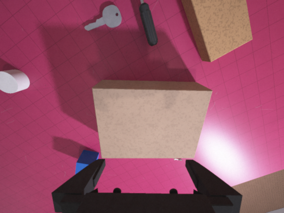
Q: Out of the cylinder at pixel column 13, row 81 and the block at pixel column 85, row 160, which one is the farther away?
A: The block
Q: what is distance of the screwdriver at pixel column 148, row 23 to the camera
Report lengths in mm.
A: About 168 mm
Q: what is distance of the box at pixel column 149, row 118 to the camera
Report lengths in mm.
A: About 183 mm
